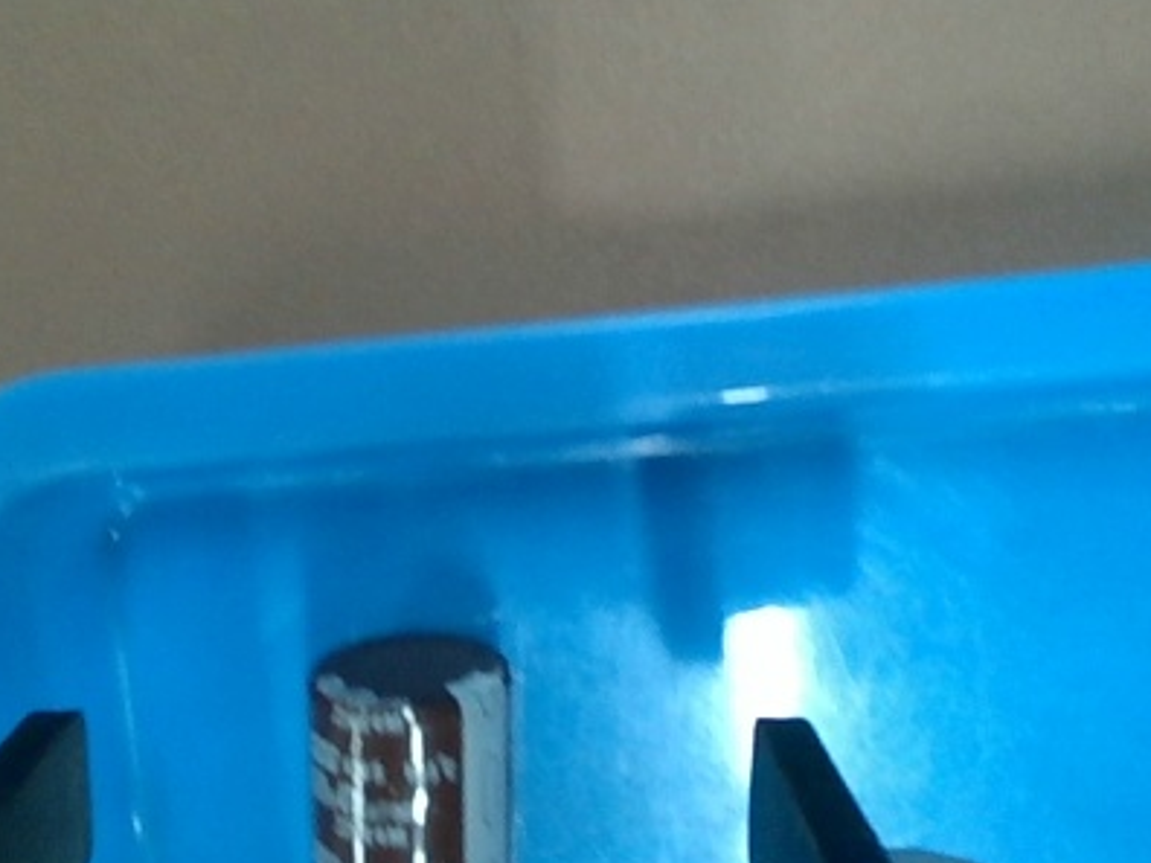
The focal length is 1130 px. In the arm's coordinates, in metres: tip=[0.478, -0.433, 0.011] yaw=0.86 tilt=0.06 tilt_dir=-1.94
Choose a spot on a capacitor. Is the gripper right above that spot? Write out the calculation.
Capacitor: pixel (414, 826)
Spot straight below the gripper: (418, 783)
Gap right in the image ≈ 0.001 m
Gap up in the image ≈ -0.001 m
Image right, in the arm's axes = (cos(yaw), sin(yaw)) = (cos(0.86), sin(0.86)) = (0.652, 0.758)
Image up, in the arm's axes = (-sin(yaw), cos(yaw)) = (-0.758, 0.652)
Move = gap right × image right + gap up × image up = 0.001 × (0.652, 0.758) + (-0.001) × (-0.758, 0.652) = (0.001, 0.000) m
Target = tip + move = (0.478, -0.433) + (0.001, 0.000) = (0.479, -0.433) m
Length of the move = √(0.001² + 0.000²) = 0.001 m
Lined up (within 0.02 m)? 0.001 < 0.02, so yes
